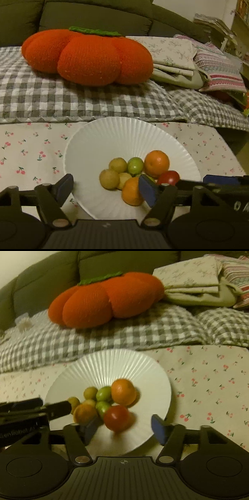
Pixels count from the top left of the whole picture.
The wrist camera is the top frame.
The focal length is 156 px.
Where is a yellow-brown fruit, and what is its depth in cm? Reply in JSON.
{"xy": [109, 179], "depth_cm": 19.8}
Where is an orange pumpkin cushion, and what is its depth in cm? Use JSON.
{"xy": [87, 56], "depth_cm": 26.8}
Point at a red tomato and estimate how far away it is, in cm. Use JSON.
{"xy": [168, 177], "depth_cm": 20.1}
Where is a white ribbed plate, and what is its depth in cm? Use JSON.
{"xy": [125, 135], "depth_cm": 28.4}
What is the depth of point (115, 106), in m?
0.340
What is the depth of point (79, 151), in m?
0.222
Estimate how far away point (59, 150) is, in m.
0.256
